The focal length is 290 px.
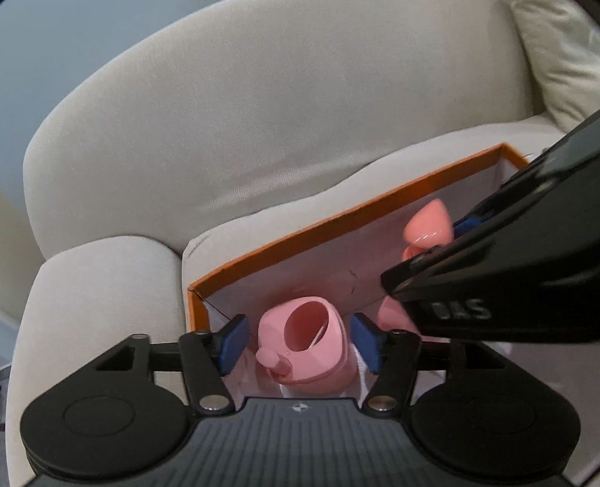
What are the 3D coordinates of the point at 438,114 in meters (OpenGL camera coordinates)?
(0.201, 0.190, -0.356)

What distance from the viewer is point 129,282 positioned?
0.302 meters

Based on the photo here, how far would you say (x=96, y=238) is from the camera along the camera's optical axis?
373 mm

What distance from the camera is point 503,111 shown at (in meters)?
0.356

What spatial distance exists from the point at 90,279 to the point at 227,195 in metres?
0.216

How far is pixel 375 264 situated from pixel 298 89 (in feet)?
0.832

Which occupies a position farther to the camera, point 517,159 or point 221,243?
point 221,243

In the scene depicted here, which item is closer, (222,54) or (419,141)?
(222,54)

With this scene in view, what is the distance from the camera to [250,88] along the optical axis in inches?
12.31

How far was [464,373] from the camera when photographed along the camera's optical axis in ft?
0.215

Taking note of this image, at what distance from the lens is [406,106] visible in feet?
1.139

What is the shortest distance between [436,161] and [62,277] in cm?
51.6

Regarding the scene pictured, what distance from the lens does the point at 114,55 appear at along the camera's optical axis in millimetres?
359

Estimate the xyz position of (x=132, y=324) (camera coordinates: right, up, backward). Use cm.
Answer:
(-18.0, -8.6, -26.3)

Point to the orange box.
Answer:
[283, 241]

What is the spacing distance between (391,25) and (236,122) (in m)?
0.249

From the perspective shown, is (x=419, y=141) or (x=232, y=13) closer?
(x=232, y=13)

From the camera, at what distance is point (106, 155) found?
319mm
